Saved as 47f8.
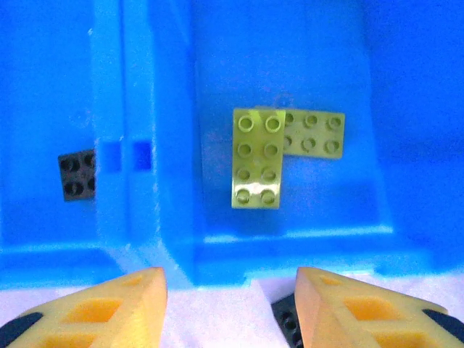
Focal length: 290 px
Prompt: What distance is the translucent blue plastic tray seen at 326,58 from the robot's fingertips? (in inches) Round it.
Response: around 7 inches

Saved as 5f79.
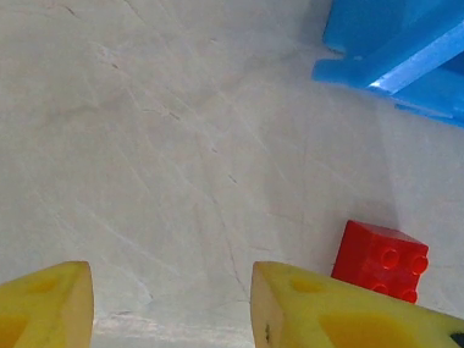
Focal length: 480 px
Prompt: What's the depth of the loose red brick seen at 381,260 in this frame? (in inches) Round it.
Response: around 8 inches

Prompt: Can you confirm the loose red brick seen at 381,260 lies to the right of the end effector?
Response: yes

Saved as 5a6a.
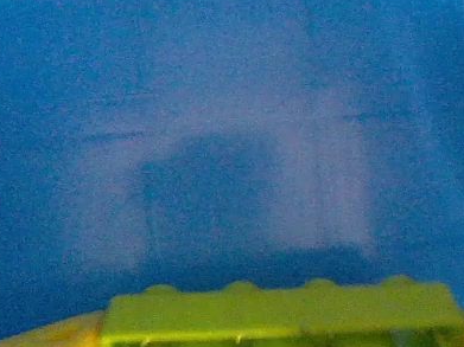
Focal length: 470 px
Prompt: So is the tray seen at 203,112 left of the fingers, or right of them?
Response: left

